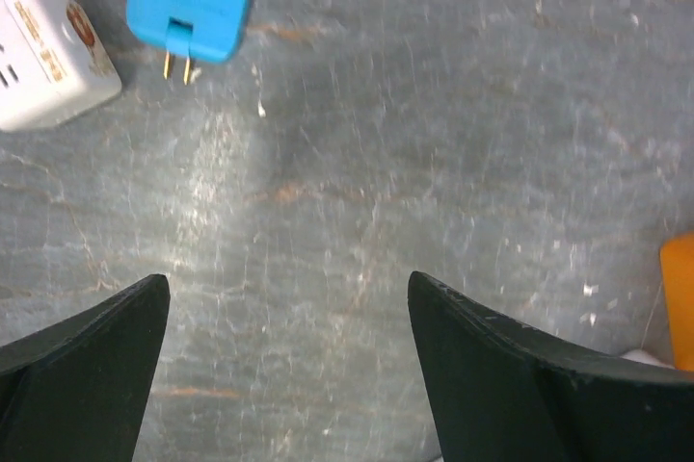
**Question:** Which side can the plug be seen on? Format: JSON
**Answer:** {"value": "left"}

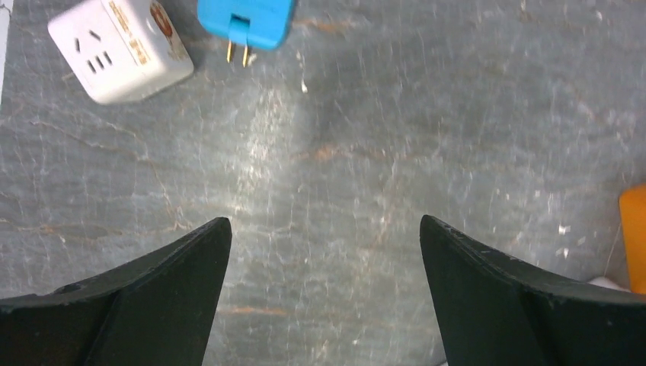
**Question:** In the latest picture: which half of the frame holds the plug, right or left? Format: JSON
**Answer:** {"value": "left"}

